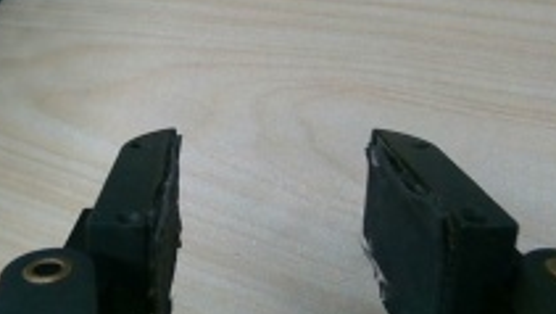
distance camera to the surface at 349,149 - 16 cm
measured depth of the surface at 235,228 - 15 cm
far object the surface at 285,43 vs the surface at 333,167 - The surface at 285,43
